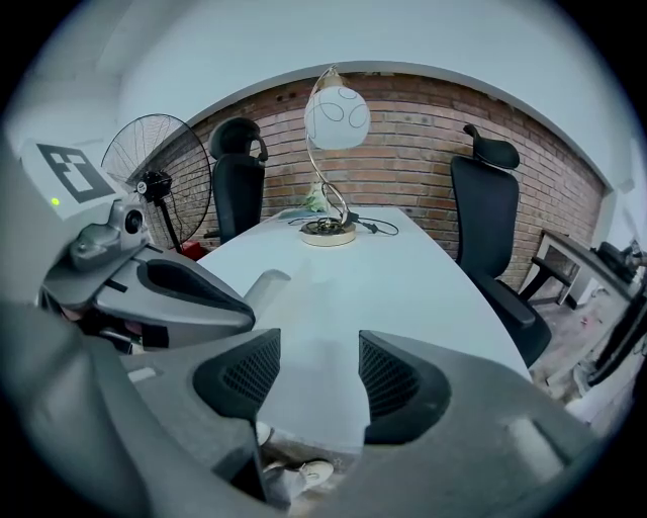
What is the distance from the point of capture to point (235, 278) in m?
0.264

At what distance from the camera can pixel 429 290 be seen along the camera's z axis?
0.654ft

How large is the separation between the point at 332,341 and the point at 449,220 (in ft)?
3.031

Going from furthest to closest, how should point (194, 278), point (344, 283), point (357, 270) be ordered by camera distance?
point (357, 270) → point (344, 283) → point (194, 278)

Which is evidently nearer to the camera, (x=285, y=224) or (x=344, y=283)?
(x=344, y=283)

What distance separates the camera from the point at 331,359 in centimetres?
13.3

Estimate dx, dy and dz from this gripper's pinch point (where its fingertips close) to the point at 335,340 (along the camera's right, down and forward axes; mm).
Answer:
(22, 36, 45)

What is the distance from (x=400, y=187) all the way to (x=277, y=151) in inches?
27.08

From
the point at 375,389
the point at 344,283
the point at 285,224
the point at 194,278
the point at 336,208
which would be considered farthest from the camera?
the point at 336,208

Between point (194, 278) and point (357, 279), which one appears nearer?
point (194, 278)

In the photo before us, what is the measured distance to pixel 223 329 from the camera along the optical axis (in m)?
0.084

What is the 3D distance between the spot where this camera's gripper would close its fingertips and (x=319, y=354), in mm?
55

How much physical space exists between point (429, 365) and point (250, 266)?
31.9 cm

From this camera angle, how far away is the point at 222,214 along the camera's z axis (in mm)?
416

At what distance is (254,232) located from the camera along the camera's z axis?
50.1cm

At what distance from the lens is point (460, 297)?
0.175m

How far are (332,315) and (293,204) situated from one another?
31.50 inches

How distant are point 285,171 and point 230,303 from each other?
2.828 ft

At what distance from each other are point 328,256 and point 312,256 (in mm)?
32

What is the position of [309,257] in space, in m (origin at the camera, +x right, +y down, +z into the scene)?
(-0.023, 0.000, 0.317)

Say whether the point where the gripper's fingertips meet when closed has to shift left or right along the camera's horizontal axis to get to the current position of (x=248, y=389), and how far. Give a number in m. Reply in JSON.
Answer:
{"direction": "left", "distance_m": 0.028}

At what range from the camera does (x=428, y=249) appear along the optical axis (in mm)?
310

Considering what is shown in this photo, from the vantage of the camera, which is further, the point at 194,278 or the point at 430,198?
the point at 430,198

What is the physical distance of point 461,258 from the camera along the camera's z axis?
494mm

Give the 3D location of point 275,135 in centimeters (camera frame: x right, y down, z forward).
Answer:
(-24.9, -67.1, 69.3)

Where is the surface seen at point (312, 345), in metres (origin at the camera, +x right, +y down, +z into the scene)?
(-0.008, 0.093, 0.148)

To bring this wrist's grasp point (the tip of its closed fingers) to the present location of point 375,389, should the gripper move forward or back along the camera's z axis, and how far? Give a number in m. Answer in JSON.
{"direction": "back", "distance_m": 0.039}
